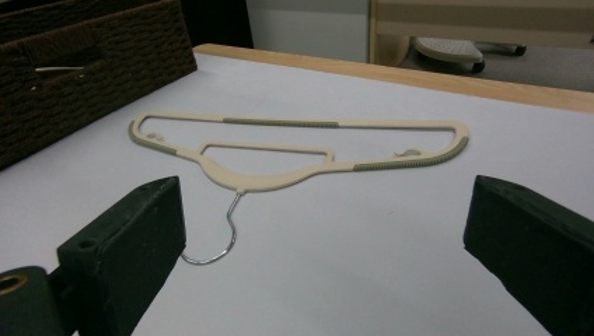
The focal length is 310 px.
In camera coordinates, the point at column 311, row 128 has a depth of 361 millimetres.
The distance between the lens and the point at column 132, row 261 is 65 millimetres.
The range from the camera to the point at column 168, row 98 is 467 millimetres.
Along the camera's viewing axis, the point at column 535, row 262 is 70 millimetres out.
The point at column 402, row 129 lies at roughly 334 millimetres from the camera.
Seen from the camera, the point at column 423, row 307 lies at a depth of 188 millimetres.
The straight-line distance between the point at column 423, row 307 and the point at column 132, row 261 is 181 millimetres.
By my estimate, the point at column 446, row 93 is 380 millimetres from the camera.
